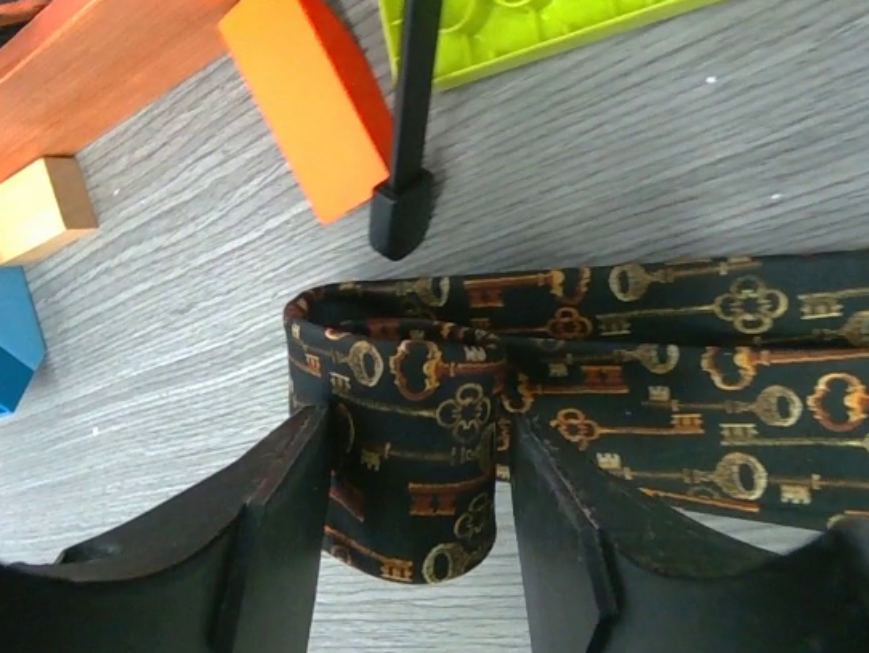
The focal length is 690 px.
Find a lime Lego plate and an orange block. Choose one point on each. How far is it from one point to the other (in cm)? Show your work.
Lime Lego plate: at (531, 5), depth ≈ 14.0 cm
Orange block: at (291, 44), depth ≈ 15.9 cm
Gap in the image plane ≈ 5.3 cm
Depth gap = 15.9 - 14.0 = 1.9 cm
Total distance = √(gap in the image plane² + depth gap²) = √(5.3² + 1.9²) = 5.6 cm
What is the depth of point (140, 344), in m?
0.240
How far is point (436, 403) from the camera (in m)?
0.130
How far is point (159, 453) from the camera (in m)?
0.248
